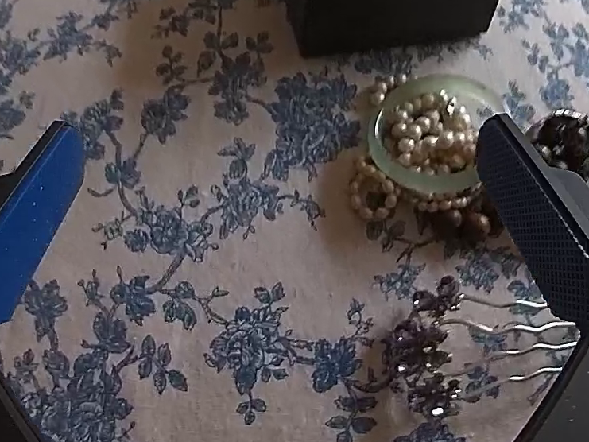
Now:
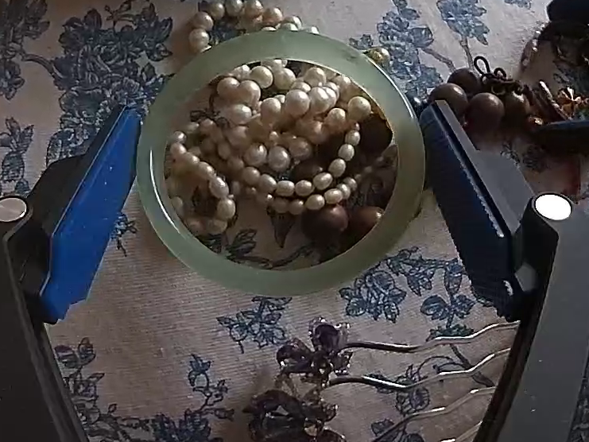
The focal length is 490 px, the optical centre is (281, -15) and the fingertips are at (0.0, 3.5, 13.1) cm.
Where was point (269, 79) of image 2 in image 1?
[427, 126]
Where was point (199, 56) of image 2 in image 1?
[377, 110]
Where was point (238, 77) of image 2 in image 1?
[407, 123]
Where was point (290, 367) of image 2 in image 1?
[420, 306]
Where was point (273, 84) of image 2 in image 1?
[430, 130]
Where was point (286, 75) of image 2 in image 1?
[438, 125]
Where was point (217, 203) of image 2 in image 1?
[385, 198]
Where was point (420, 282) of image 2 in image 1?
[509, 270]
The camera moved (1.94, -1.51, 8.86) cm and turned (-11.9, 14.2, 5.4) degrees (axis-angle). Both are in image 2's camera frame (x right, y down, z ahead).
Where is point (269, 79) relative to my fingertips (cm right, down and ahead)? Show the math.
Match in image 1: (427, 126)
Lens distortion: too large to triangulate
Estimated depth ≈ 15.9 cm
Right of the camera = (x - centre x) × depth / focal length = (269 - 281) × 15.9 / 490 = -0.4 cm
Down from the camera = (y - centre y) × depth / focal length = (79 - (-15)) × 15.9 / 490 = 3.1 cm
Offset = (right, down, depth) - fingertips = (-0.4, 3.1, 15.9) - (0.0, 3.5, 13.1) = (-0.4, -0.4, 2.8) cm
If I closed now, would that point be between the fingertips? no
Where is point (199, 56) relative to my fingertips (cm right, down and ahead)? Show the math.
Match in image 1: (377, 110)
Lens distortion: too large to triangulate
Estimated depth ≈ 13.2 cm
Right of the camera = (x - centre x) × depth / focal length = (199 - 281) × 13.2 / 490 = -2.2 cm
Down from the camera = (y - centre y) × depth / focal length = (56 - (-15)) × 13.2 / 490 = 1.9 cm
Offset = (right, down, depth) - fingertips = (-2.2, 1.9, 13.2) - (0.0, 3.5, 13.1) = (-2.2, -1.6, 0.1) cm
If I closed now, would that point be between the fingertips? maybe
